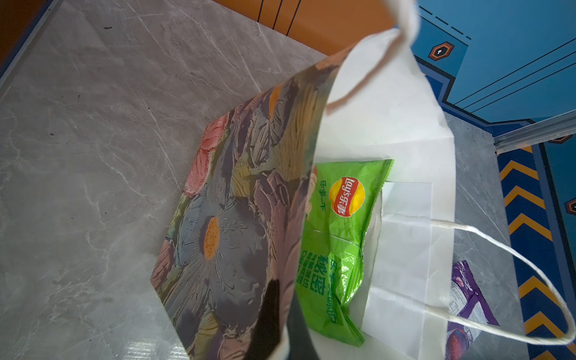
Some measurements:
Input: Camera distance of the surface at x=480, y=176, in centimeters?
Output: approx. 58.9 centimeters
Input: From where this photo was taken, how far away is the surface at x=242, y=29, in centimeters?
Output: approx. 43.6 centimeters
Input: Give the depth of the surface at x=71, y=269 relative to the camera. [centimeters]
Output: approx. 26.4 centimeters
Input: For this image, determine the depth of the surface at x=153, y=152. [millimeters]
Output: approx. 326 millimeters
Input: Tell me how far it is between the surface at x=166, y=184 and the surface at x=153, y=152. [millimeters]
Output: approx. 54 millimeters
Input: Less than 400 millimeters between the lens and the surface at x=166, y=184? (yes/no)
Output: yes
